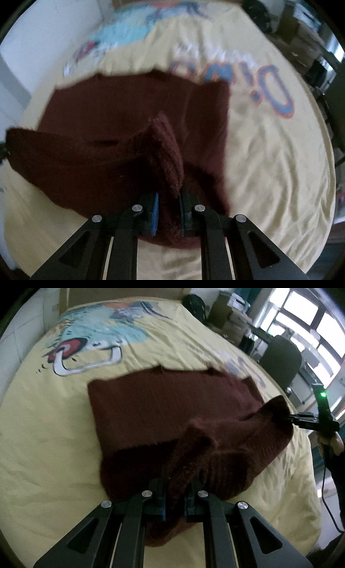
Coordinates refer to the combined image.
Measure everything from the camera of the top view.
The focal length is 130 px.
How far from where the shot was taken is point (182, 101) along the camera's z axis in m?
0.221

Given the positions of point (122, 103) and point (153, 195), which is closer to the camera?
point (153, 195)

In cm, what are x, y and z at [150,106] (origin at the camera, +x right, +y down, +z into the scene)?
(-3.4, -7.2, 22.7)

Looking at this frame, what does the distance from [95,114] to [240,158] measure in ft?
0.932

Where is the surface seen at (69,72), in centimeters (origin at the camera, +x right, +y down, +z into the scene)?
(-43.1, -32.0, 38.1)

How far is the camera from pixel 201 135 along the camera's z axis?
0.195 meters

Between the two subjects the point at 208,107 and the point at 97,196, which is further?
the point at 208,107

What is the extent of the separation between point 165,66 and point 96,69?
24.0cm

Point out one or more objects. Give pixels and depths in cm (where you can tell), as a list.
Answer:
- bedsheet [269, 151]: 19.3 cm
- white wall [32, 43]
- sweater [108, 121]: 22.7 cm

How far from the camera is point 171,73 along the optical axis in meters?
0.256

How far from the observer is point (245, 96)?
0.242 metres

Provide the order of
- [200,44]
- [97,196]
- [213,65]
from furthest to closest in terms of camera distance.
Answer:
1. [200,44]
2. [213,65]
3. [97,196]

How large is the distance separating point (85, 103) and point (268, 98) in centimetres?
43.5

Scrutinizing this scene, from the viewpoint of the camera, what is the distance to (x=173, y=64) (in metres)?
0.299

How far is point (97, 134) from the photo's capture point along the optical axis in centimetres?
21.9

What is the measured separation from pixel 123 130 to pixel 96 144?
0.055m

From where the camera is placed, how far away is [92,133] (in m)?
0.221

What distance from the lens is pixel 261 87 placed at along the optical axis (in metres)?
0.254
